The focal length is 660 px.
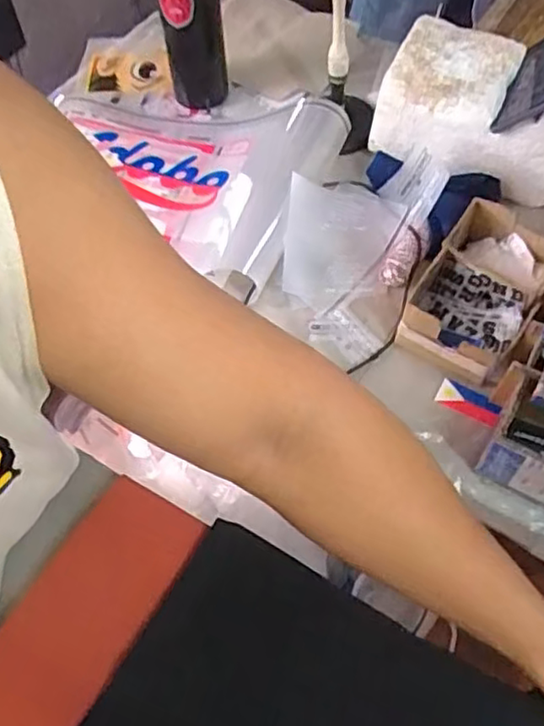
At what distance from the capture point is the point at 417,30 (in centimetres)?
82.4

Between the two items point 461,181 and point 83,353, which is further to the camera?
point 461,181

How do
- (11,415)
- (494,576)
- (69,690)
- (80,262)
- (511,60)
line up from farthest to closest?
(511,60) > (69,690) > (494,576) > (11,415) > (80,262)

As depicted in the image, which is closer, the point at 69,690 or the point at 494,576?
the point at 494,576

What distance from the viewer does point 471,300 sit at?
71.1cm

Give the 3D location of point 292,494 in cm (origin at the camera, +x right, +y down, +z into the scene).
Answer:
(1.1, 7.1, 36.3)

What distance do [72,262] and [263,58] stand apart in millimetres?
876

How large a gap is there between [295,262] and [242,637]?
0.441 m

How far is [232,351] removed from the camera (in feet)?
1.025

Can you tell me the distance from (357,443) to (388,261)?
1.479 feet

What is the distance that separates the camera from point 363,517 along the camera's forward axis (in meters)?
0.371

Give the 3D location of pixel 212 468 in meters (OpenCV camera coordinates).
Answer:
(-0.032, 0.056, 0.357)

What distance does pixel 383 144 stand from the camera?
2.784 feet

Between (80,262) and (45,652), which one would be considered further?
(45,652)

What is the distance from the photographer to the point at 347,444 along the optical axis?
35.4 cm

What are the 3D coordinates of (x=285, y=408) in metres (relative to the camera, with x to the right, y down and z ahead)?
(0.007, 0.023, 0.337)

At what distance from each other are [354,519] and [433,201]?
0.498 metres

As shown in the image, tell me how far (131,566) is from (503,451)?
324 millimetres

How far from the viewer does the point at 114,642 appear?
0.456 m

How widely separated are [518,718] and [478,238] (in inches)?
20.44

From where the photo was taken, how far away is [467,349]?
0.662 metres

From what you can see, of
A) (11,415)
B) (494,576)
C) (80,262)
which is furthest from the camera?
(494,576)

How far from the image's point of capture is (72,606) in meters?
0.466
